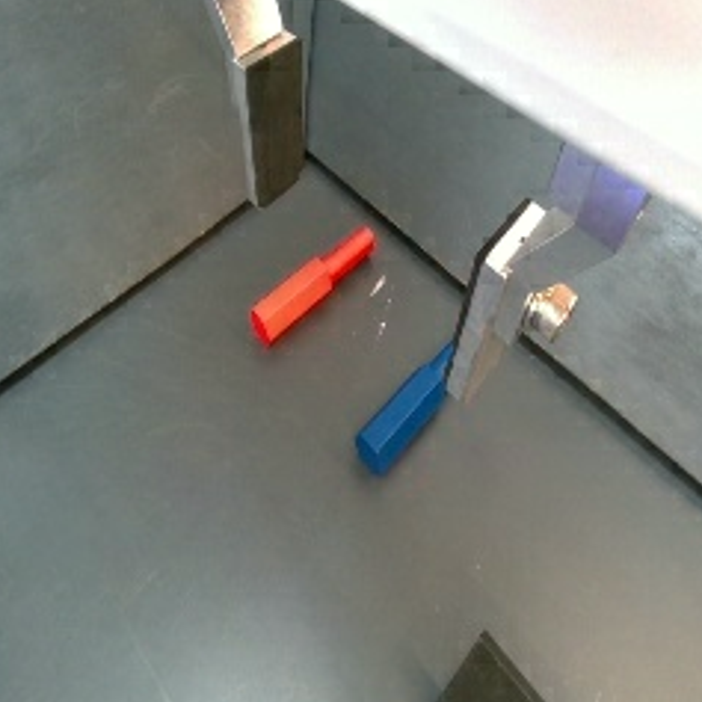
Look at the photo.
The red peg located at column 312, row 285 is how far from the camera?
about 31cm
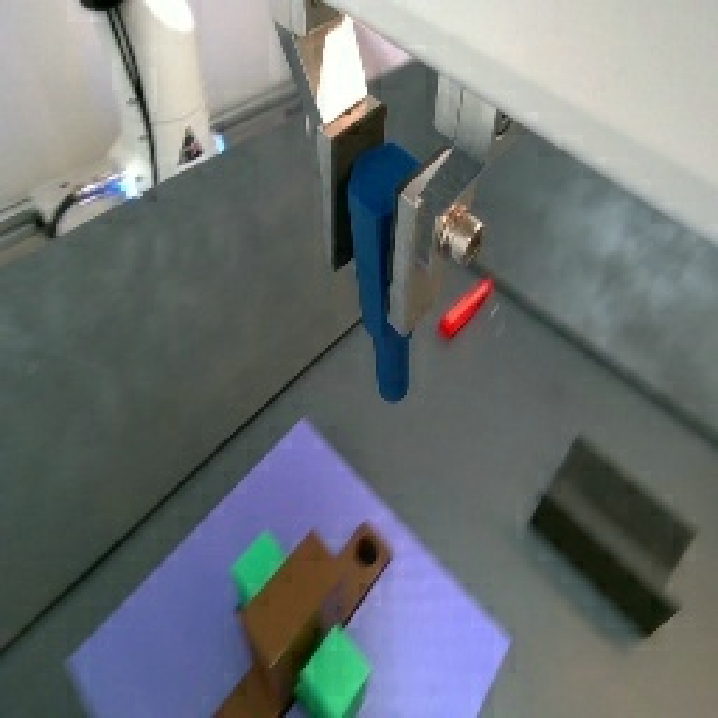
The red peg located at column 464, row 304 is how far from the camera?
about 59cm
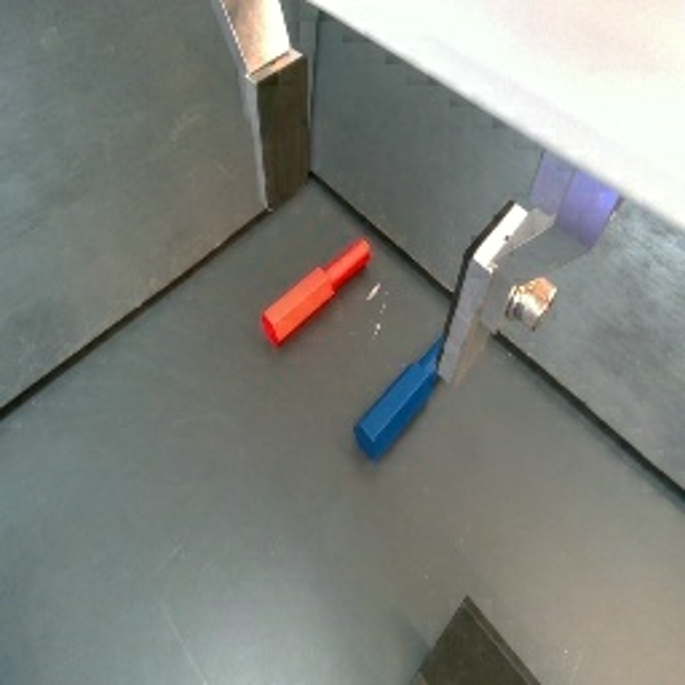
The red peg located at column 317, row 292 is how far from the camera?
about 32cm
